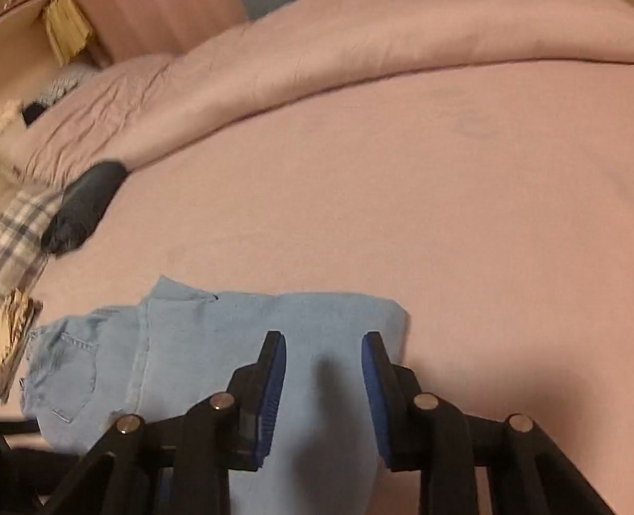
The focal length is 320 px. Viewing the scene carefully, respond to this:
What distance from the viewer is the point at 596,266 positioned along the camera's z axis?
0.16 metres

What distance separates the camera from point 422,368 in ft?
0.58

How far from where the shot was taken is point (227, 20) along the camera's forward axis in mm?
953

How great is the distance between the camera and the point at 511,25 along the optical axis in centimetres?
29.3

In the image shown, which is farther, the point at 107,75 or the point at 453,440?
the point at 107,75

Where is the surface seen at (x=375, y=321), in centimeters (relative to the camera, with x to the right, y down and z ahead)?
(3.6, 4.0, 19.1)

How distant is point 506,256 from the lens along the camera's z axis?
19.6cm

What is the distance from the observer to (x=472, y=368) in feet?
0.54

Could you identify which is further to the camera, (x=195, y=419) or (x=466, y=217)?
(x=466, y=217)

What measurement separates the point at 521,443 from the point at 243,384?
0.08 meters

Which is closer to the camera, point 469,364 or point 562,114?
point 469,364

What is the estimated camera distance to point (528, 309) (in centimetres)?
17.0

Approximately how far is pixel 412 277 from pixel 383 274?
0.02 metres

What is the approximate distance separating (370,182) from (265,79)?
293 mm

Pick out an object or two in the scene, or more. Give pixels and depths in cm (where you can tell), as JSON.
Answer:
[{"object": "pink bed sheet", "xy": [507, 234], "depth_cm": 20.4}, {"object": "light blue denim pants", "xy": [222, 353]}, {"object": "dark rolled garment", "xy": [85, 206], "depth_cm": 53.5}, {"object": "folded pink duvet", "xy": [403, 38], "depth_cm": 35.6}]

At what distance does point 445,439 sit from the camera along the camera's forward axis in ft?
0.20

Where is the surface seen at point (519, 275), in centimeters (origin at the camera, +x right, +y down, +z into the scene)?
(13.8, 1.2, 18.5)

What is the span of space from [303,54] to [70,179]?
74.4 centimetres
